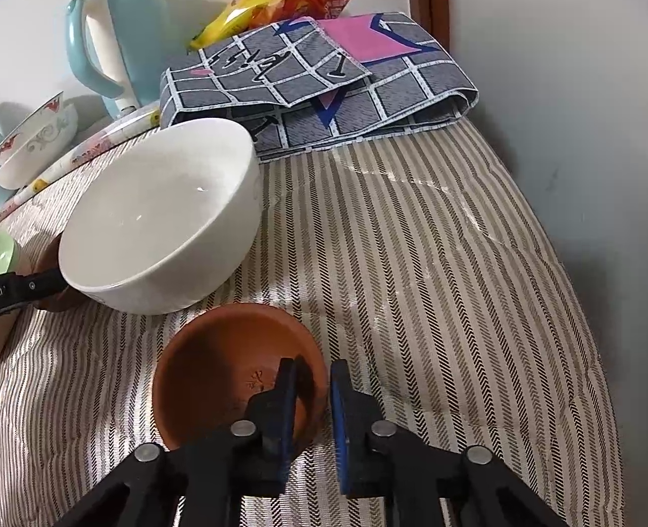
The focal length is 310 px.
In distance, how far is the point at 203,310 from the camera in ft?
0.524

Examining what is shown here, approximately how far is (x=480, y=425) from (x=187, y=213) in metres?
0.194

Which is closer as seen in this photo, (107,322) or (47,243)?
(107,322)

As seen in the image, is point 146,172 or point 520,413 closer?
point 520,413

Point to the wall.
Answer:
(610, 147)

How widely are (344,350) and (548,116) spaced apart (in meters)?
0.331

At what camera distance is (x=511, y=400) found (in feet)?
0.365

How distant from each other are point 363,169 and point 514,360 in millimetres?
151

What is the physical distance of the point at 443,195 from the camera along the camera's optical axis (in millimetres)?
184

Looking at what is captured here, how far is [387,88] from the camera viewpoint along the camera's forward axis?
0.712 feet

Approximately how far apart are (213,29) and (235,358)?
40.8 centimetres

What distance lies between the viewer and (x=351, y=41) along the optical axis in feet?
0.755

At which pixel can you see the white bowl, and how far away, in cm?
(161, 228), 17.5 cm

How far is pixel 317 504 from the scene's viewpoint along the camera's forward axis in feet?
0.325

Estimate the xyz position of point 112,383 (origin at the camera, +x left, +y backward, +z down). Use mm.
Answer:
(125, -143, 69)

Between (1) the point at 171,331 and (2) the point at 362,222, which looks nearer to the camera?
(1) the point at 171,331

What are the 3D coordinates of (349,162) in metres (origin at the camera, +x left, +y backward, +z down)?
(-0.018, -0.211, -0.071)

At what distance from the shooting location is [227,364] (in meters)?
0.122

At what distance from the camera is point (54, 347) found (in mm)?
160
